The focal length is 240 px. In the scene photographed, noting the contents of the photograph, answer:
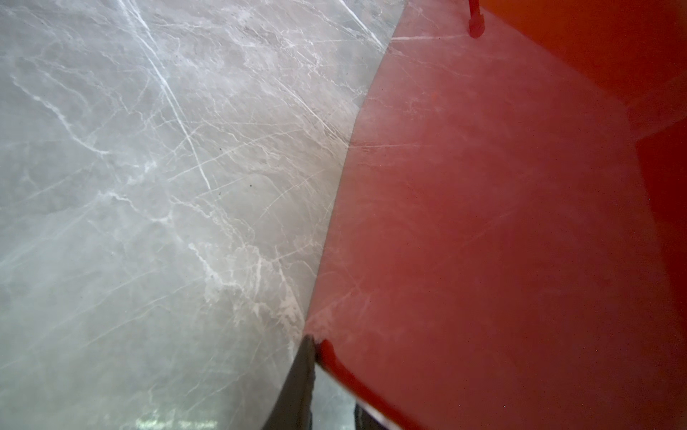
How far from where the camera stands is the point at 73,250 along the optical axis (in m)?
0.129

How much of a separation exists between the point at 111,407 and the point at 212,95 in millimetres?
186

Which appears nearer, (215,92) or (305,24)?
(215,92)

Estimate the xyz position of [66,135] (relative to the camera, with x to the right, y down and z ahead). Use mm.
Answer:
(-170, -45, 151)

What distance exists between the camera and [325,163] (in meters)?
0.187

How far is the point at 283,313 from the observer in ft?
0.462

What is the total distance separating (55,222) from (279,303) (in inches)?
5.12

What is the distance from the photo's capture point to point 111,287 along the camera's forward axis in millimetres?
127

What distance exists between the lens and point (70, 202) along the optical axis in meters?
0.138

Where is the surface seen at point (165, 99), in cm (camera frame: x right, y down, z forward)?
(-12.6, -7.7, 17.7)

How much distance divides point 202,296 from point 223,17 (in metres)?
0.232

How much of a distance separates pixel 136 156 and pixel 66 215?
0.047m

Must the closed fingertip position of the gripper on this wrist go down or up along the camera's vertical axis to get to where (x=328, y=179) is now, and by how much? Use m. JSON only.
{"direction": "up", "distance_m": 0.073}

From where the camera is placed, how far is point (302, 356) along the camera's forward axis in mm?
75

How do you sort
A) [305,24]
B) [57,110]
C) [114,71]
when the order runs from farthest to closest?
1. [305,24]
2. [114,71]
3. [57,110]

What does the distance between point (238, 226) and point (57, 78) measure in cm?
16.0

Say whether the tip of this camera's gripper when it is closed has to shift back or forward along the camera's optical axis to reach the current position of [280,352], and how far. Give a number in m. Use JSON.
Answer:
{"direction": "forward", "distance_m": 0.038}

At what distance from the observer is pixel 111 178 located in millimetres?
147

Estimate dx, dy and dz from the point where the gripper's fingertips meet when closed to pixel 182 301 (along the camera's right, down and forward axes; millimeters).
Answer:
(-85, -4, 37)

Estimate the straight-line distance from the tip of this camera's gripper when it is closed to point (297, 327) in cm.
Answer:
5.2

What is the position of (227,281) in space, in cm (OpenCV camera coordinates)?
(-6.4, 3.8, 14.1)

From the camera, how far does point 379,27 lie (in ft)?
0.896

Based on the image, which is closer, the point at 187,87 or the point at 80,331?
the point at 80,331

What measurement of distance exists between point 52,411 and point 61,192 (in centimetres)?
10.4

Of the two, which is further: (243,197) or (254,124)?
(254,124)

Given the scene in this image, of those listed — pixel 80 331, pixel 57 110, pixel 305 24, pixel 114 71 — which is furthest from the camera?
pixel 305 24

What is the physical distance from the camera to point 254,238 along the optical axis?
153 mm
